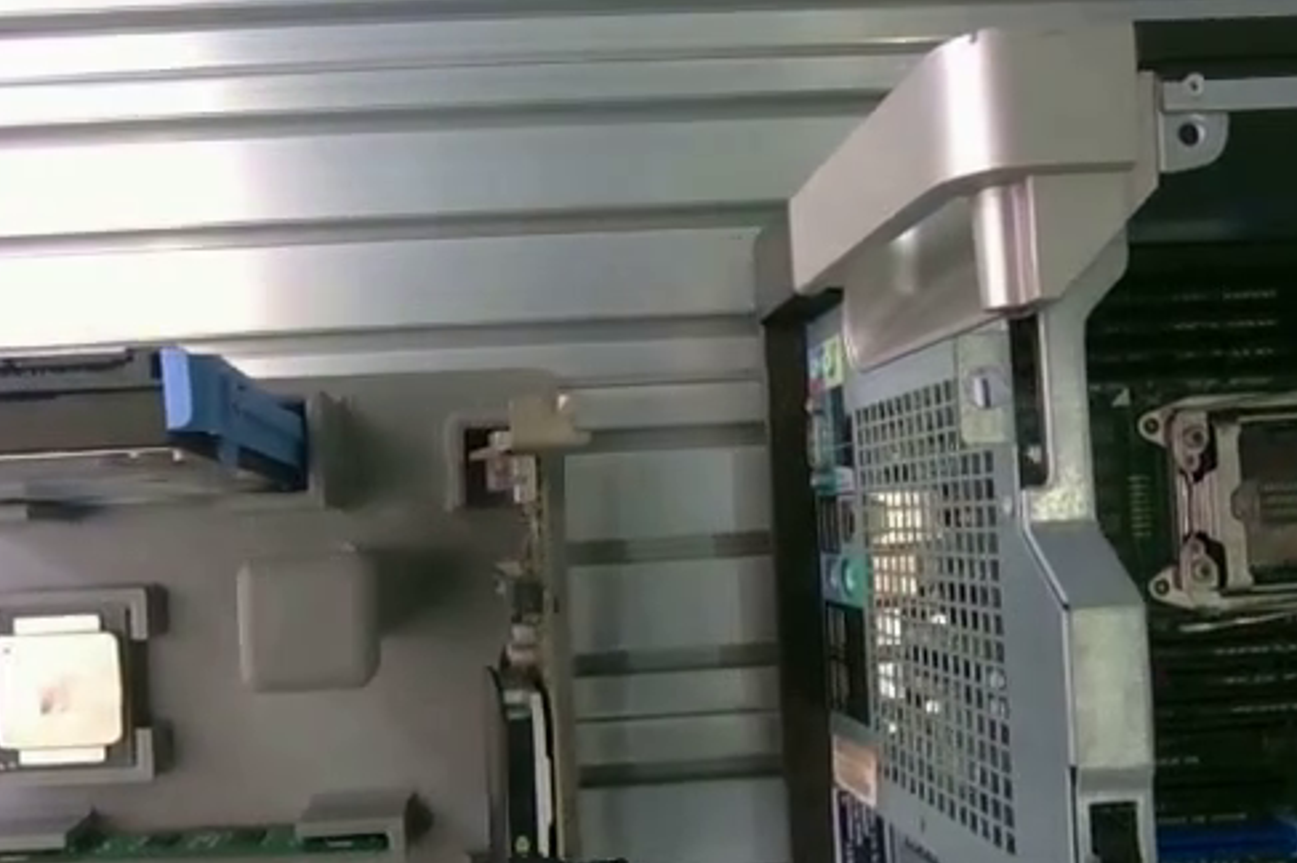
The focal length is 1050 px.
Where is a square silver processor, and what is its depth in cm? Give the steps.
Pixel: (57, 683)
Edge pixels: (58, 629), (58, 763)
Size in pixels = 763 - 629 = 134 px
Actual size: about 4.5 cm
Distance from the camera = focal length * actual size / size in pixels = 1050 * 4.5 / 134 = 35.3 cm
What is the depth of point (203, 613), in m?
0.36
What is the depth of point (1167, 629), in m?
0.36
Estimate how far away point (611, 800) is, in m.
0.38
